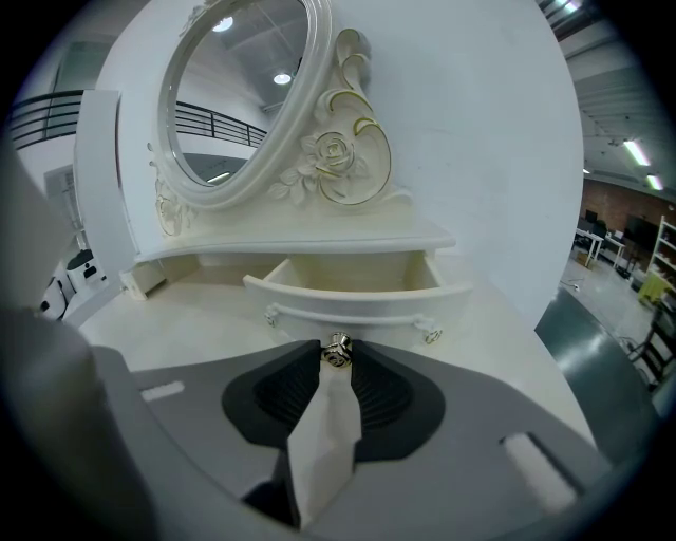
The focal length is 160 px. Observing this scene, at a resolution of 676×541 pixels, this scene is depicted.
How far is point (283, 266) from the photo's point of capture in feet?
0.518

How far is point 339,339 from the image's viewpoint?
0.348 feet

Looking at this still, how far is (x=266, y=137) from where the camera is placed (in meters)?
0.208

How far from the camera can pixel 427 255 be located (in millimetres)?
144

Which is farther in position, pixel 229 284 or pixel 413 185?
pixel 229 284

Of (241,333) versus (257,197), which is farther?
(257,197)

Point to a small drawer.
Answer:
(353,283)

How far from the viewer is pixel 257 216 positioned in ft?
0.956

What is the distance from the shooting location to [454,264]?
25.4 cm

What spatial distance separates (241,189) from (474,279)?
1.476 ft

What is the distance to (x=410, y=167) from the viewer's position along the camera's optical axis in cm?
21.6

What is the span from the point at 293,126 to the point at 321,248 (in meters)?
0.220

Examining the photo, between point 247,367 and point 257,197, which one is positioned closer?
point 247,367

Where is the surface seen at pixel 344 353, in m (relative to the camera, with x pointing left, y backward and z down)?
(-0.005, -0.102, 0.058)

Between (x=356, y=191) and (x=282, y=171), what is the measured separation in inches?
5.29

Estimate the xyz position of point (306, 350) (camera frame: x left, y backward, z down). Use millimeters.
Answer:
(19, -90, 50)

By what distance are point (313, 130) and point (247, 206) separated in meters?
0.189

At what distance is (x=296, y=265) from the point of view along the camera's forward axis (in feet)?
0.584
